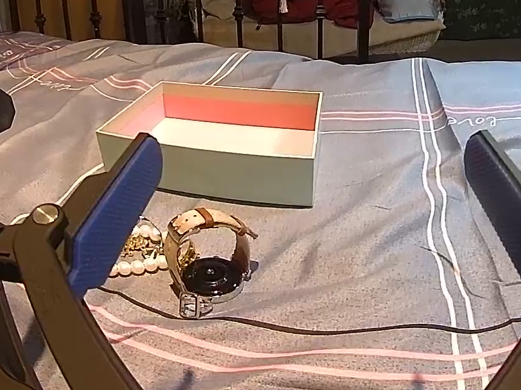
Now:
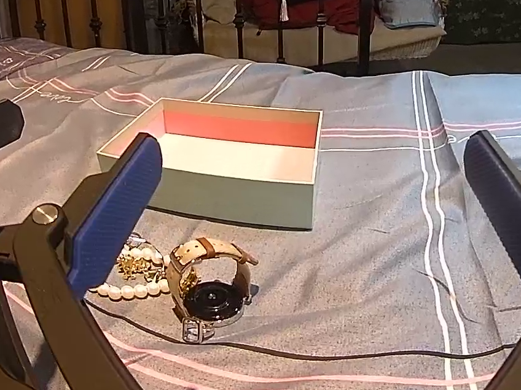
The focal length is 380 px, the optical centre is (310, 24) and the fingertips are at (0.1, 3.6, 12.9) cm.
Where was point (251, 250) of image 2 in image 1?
[250, 226]
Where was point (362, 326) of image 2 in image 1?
[364, 300]
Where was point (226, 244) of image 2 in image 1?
[225, 215]
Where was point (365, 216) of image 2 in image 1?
[365, 194]
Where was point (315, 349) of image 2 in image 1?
[316, 323]
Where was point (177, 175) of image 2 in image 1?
[177, 155]
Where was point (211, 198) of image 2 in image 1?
[211, 178]
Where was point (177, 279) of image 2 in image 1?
[175, 253]
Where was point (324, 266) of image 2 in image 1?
[325, 242]
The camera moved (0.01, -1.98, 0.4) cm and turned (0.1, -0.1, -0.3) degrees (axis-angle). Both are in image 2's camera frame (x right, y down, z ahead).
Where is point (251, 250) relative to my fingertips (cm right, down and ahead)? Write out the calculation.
In image 1: (250, 226)
Lens distortion: too large to triangulate
Depth: about 25.3 cm
Right of the camera: about -4.6 cm
Down from the camera: about 17.6 cm
From the fingertips = (right, down, depth) - fingertips = (-4.6, 17.6, 25.3) - (0.1, 3.6, 12.9) = (-4.7, 14.0, 12.4) cm
If I closed now, would that point be between the fingertips? no
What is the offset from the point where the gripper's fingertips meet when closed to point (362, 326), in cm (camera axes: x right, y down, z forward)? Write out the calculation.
In image 1: (364, 300)
Lens distortion: too large to triangulate
Depth: about 17.2 cm
Right of the camera: about 3.1 cm
Down from the camera: about 18.2 cm
From the fingertips = (right, down, depth) - fingertips = (3.1, 18.2, 17.2) - (0.1, 3.6, 12.9) = (3.0, 14.6, 4.3) cm
If I closed now, would that point be between the fingertips? no
